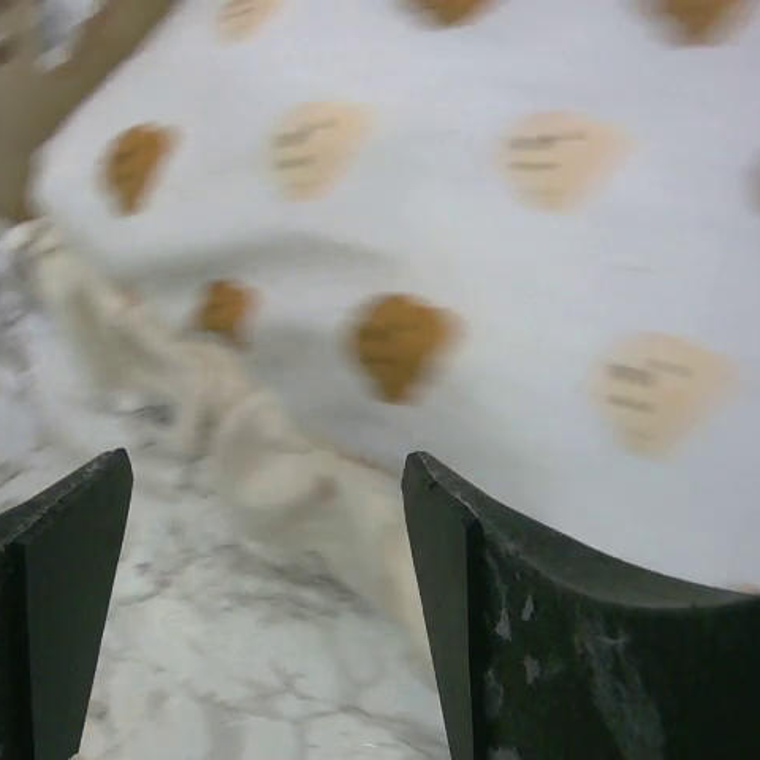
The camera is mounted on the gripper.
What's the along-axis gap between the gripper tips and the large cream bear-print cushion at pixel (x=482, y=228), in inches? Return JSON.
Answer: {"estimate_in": 3.7}
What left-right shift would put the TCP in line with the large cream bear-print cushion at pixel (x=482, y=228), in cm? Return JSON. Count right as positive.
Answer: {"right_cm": 7.2}
